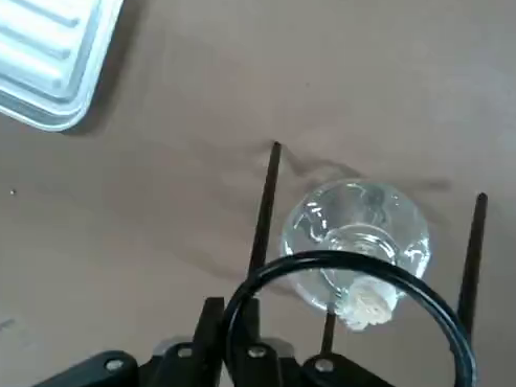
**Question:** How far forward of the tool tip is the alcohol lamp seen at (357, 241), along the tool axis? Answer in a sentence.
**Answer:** Ignoring sideways offset, the alcohol lamp seen at (357, 241) is ahead of the fingertips along the gripper's axis by 0.056 m.

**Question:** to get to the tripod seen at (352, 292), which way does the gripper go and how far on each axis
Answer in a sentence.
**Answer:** In gripper coordinates, the offset from the fingertips to the tripod seen at (352, 292) is 0.045 m to the right, 0.012 m up and 0.001 m back.

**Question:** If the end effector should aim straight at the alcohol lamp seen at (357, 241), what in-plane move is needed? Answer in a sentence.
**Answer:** Aiming the tool tip at the alcohol lamp seen at (357, 241) without moving forward requires 0.060 m to the right and 0.017 m up.

